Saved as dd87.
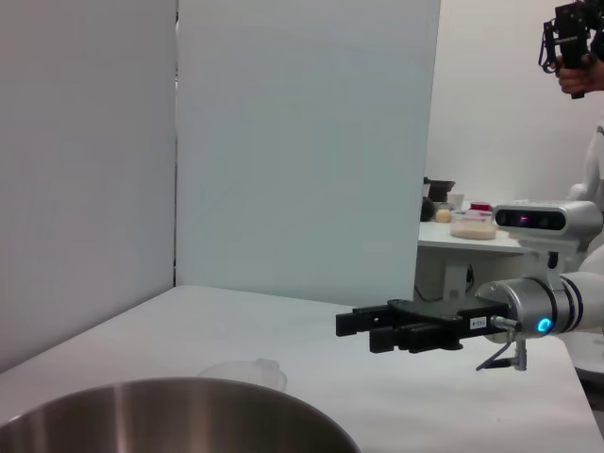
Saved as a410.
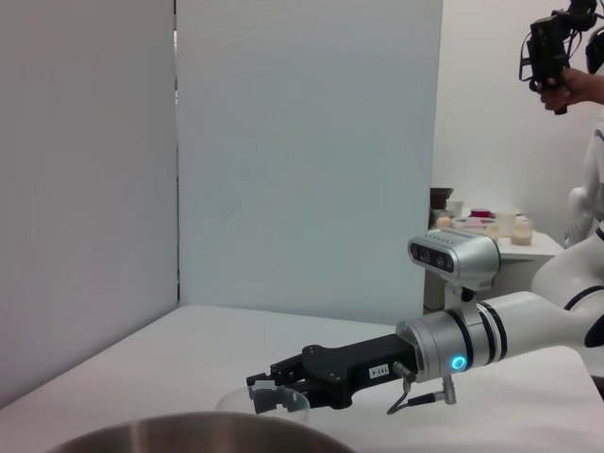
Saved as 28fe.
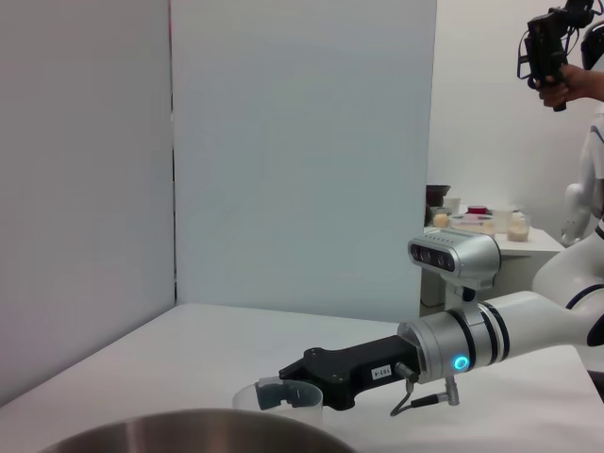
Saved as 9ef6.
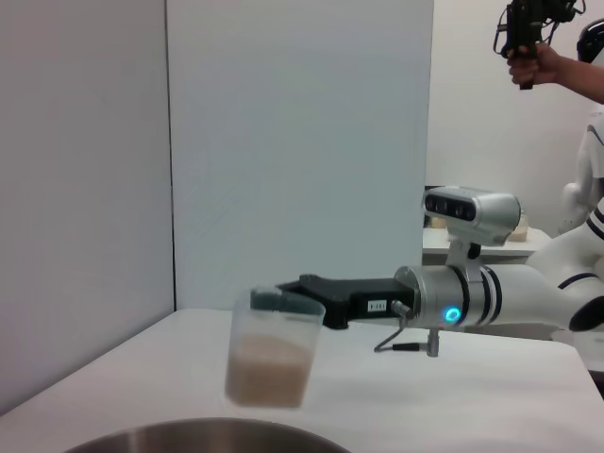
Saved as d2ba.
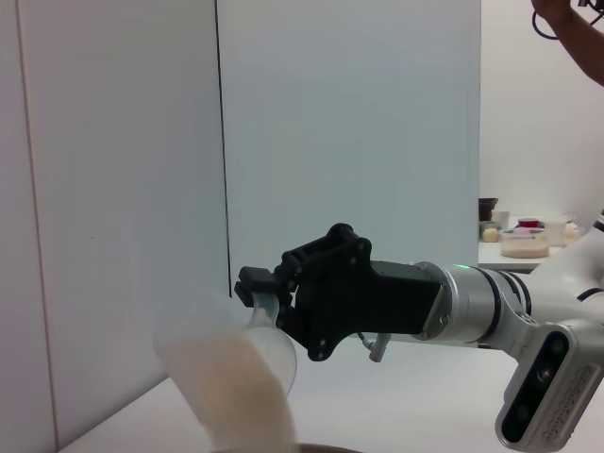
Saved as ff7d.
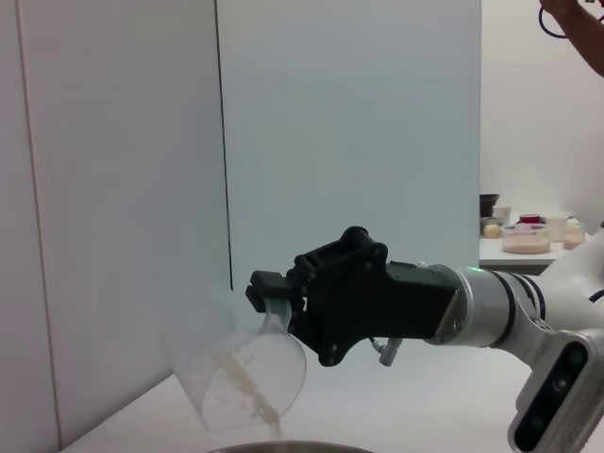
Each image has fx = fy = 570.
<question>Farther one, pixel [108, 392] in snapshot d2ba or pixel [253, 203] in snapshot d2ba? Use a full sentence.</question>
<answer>Of pixel [108, 392] in snapshot d2ba and pixel [253, 203] in snapshot d2ba, the one with the larger depth is pixel [253, 203] in snapshot d2ba.</answer>
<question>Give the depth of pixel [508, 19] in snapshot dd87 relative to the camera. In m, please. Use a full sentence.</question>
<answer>The distance between the lens and pixel [508, 19] in snapshot dd87 is 2.366 m.</answer>
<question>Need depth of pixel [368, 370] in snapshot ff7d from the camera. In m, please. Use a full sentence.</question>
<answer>Pixel [368, 370] in snapshot ff7d lies at roughly 0.765 m from the camera.</answer>
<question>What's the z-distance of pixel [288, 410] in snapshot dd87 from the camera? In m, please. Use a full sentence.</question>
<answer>As far as I can tell, pixel [288, 410] in snapshot dd87 is 0.373 m from the camera.</answer>
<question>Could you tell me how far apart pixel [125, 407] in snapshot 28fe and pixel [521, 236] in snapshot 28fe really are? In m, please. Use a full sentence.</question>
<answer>The actual distance between pixel [125, 407] in snapshot 28fe and pixel [521, 236] in snapshot 28fe is close to 1.519 m.</answer>
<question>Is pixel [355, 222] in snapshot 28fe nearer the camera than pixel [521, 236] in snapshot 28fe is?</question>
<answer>Yes.</answer>
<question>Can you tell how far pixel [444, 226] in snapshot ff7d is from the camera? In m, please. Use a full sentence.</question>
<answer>The camera sees pixel [444, 226] in snapshot ff7d at a depth of 0.859 m.</answer>
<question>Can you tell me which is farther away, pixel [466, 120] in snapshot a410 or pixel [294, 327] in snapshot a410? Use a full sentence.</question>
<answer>Between pixel [466, 120] in snapshot a410 and pixel [294, 327] in snapshot a410, the object deeper in the scene is pixel [466, 120] in snapshot a410.</answer>
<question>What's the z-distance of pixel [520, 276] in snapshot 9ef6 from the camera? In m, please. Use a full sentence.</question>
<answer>Along the camera's viewing axis, pixel [520, 276] in snapshot 9ef6 is 0.528 m out.</answer>
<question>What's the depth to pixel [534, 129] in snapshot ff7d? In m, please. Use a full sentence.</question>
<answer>Seen from the camera, pixel [534, 129] in snapshot ff7d lies at a depth of 2.411 m.</answer>
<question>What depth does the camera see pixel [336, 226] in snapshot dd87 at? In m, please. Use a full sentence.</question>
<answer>Pixel [336, 226] in snapshot dd87 appears at a camera distance of 0.899 m.</answer>
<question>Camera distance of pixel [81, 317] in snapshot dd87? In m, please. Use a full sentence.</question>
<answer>The range from the camera to pixel [81, 317] in snapshot dd87 is 0.741 m.</answer>
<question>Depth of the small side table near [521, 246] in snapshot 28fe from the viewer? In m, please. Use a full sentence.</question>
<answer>The small side table near [521, 246] in snapshot 28fe is at a depth of 1.754 m.</answer>
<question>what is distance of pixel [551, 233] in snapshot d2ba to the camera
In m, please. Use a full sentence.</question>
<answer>From where the picture was taken, pixel [551, 233] in snapshot d2ba is about 1.857 m away.</answer>
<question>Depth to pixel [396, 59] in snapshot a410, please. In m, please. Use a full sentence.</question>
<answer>The z-distance from the camera to pixel [396, 59] in snapshot a410 is 0.819 m.</answer>
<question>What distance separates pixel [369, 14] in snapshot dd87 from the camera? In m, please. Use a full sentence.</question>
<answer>Seen from the camera, pixel [369, 14] in snapshot dd87 lies at a depth of 0.828 m.</answer>
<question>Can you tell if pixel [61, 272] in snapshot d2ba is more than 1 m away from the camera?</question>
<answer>No.</answer>
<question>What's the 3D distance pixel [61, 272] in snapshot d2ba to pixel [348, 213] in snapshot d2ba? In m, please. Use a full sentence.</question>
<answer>The distance of pixel [61, 272] in snapshot d2ba from pixel [348, 213] in snapshot d2ba is about 0.445 m.</answer>
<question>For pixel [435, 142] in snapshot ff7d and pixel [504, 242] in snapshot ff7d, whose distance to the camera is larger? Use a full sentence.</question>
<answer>Ranking pixel [435, 142] in snapshot ff7d and pixel [504, 242] in snapshot ff7d by depth, the farther comes out as pixel [504, 242] in snapshot ff7d.</answer>
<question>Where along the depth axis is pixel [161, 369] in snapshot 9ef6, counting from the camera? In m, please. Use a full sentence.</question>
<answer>Along the camera's viewing axis, pixel [161, 369] in snapshot 9ef6 is 0.703 m out.</answer>
